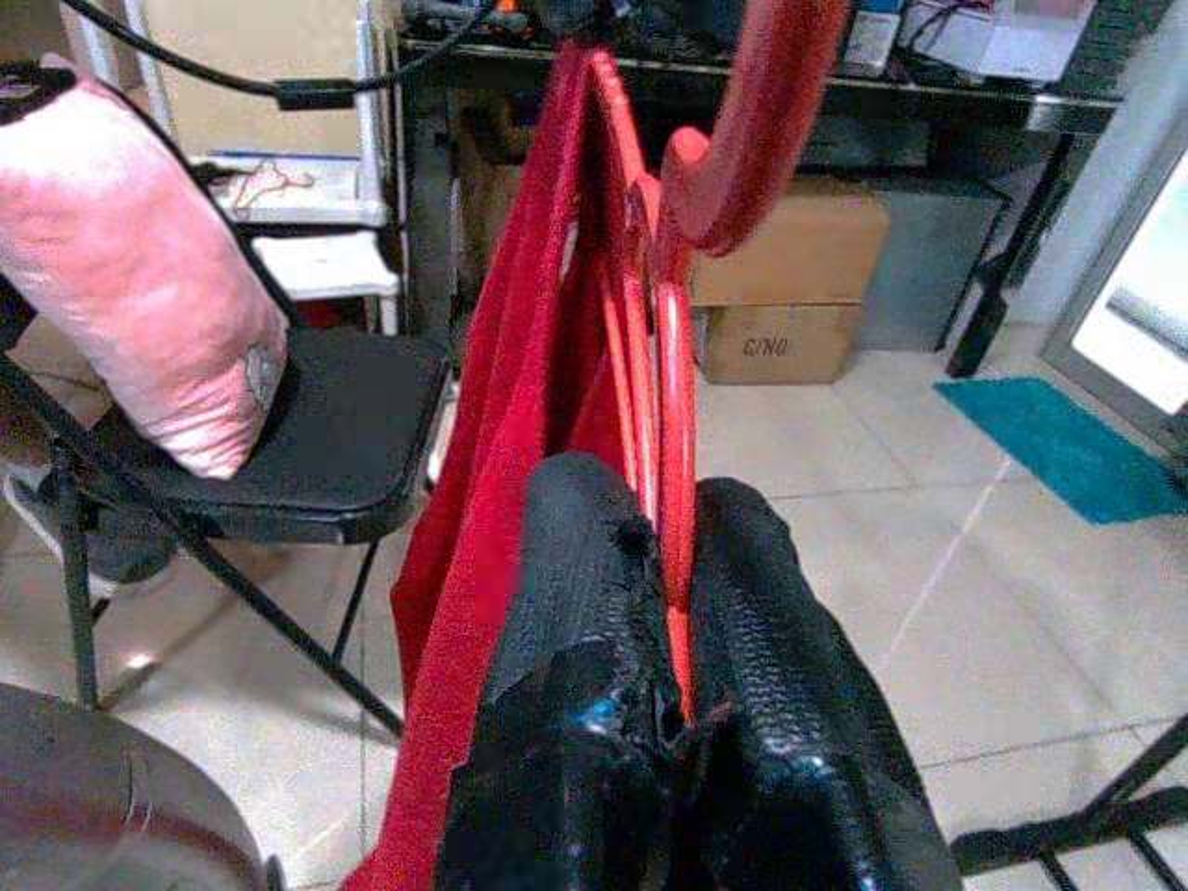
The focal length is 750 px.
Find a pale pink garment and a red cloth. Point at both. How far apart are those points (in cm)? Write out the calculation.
Pale pink garment: pixel (117, 245), depth ≈ 70.4 cm
Red cloth: pixel (539, 388), depth ≈ 16.0 cm
Offset in the image plane ≈ 47.0 cm
Depth offset = 70.4 - 16.0 = 54.4 cm
Distance = sqrt(offset in the image plane^2 + depth offset^2) = sqrt(47.0^2 + 54.4^2) = 71.9 cm
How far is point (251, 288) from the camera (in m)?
0.857
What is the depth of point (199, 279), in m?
0.771
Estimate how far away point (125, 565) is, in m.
0.913
